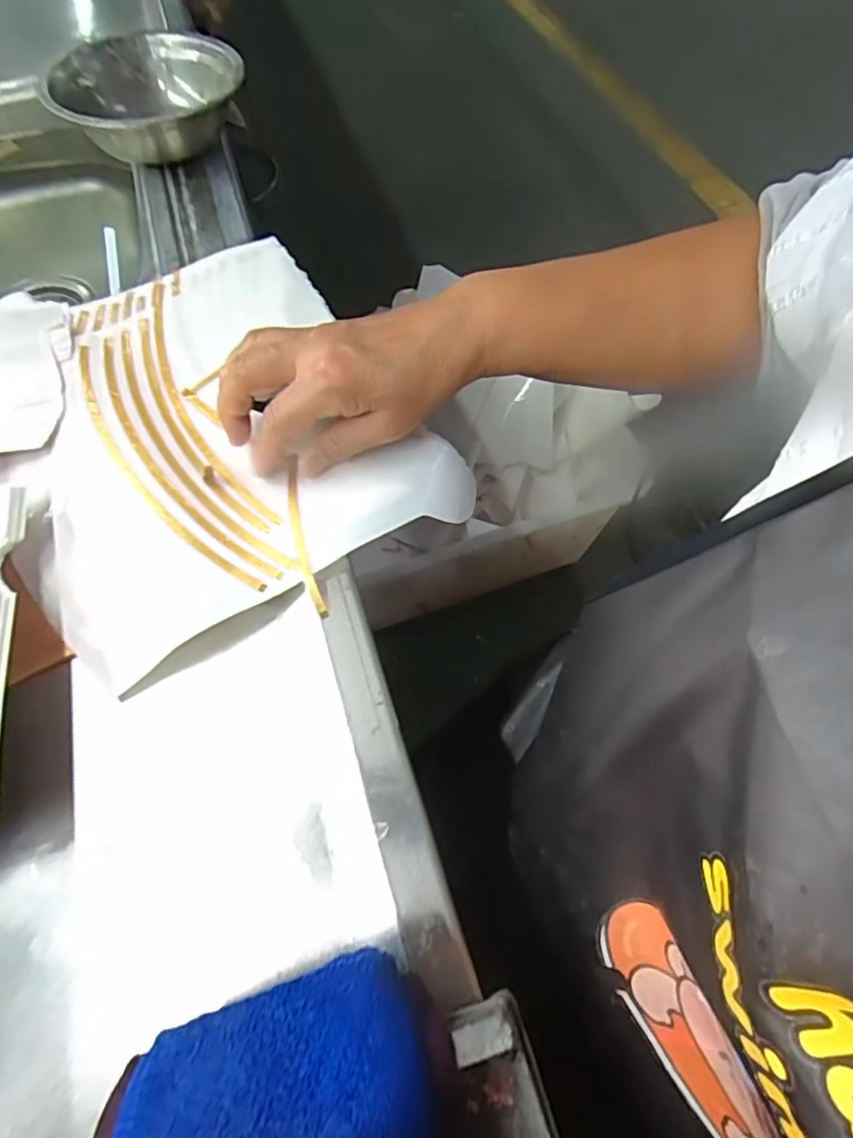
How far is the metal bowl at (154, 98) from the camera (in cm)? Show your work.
Opposite edges: (38, 89), (241, 87)
Physical size: about 18.4 cm
Size in the image = sqrt((241 - 38)^2 + (89 - 87)^2) = 203 px
Focal length: about 570 px
Depth = focal length * physical size / size in the image = 570 * 18.4 / 203 = 51.7 cm
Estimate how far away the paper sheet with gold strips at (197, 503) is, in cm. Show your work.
Opposite edges: (63, 637), (455, 448)
Physical size: about 27.6 cm
Size in the image = sqrt((455 - 63)^2 + (637 - 448)^2) = 435 px
Depth = focal length * physical size / size in the image = 570 * 27.6 / 435 = 36.2 cm
